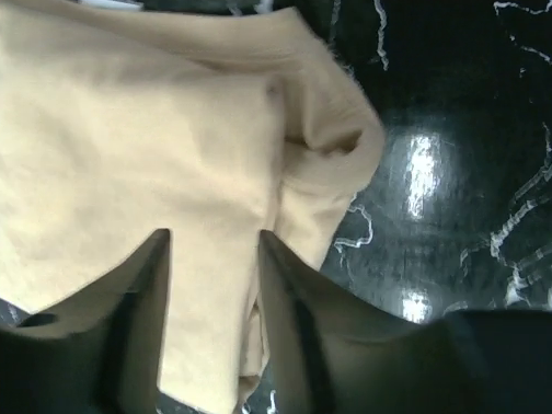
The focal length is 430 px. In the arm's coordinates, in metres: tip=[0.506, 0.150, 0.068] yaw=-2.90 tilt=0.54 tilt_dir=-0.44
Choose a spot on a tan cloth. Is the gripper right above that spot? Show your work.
Tan cloth: pixel (90, 128)
Spot straight below the gripper: (245, 195)
Gap right in the image ≈ -0.072 m
Gap up in the image ≈ 0.018 m
Image right, in the arm's axes = (cos(yaw), sin(yaw)) = (cos(-2.90), sin(-2.90)) = (-0.971, -0.239)
Image up, in the arm's axes = (-sin(yaw), cos(yaw)) = (0.239, -0.971)
Move = gap right × image right + gap up × image up = -0.072 × (-0.971, -0.239) + 0.018 × (0.239, -0.971) = (0.074, 0.000) m
Target = tip + move = (0.506, 0.150) + (0.074, 0.000) = (0.580, 0.150) m
Distance to move = √(0.074² + 0.000²) = 0.074 m
Lined up (within 0.02 m)? 0.074 ≥ 0.02, so no
